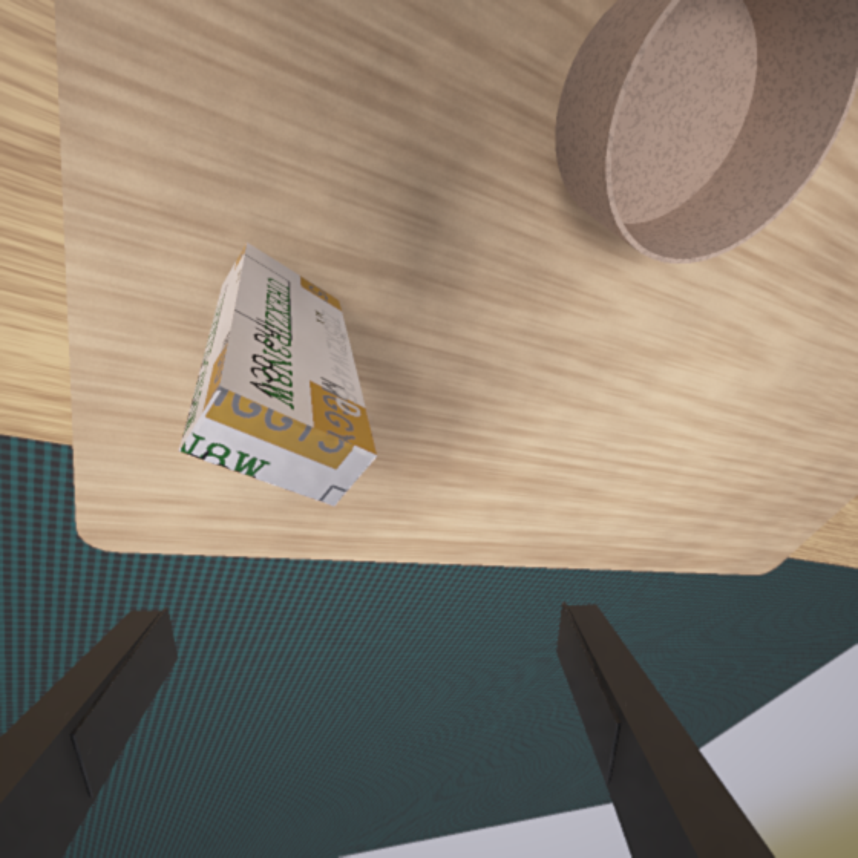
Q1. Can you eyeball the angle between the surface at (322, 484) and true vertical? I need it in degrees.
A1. 90 degrees

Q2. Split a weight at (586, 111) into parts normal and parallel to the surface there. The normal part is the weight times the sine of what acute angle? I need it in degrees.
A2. 5 degrees

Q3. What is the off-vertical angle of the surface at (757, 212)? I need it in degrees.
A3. 4 degrees

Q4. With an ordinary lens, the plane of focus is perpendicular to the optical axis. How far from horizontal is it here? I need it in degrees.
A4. 40 degrees

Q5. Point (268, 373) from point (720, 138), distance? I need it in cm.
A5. 18 cm

